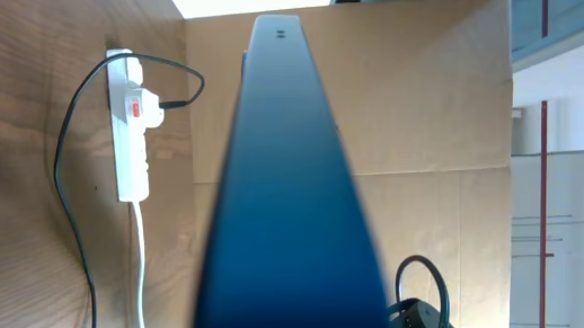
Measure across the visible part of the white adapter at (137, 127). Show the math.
Physical size ≈ 20.0 cm
Edges: (131, 57), (144, 199)
Size in pixels = sqrt((144 - 131)^2 + (199 - 57)^2) = 143 px
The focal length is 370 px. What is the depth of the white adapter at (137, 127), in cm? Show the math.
Depth = focal length * physical size / size in pixels = 370 * 20.0 / 143 = 51.7 cm
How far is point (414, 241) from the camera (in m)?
0.899
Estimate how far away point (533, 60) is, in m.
1.664
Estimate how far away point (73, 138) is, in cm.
41.0
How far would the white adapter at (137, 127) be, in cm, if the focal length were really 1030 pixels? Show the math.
Depth = focal length * physical size / size in pixels = 1030 * 20.0 / 143 = 144.1 cm
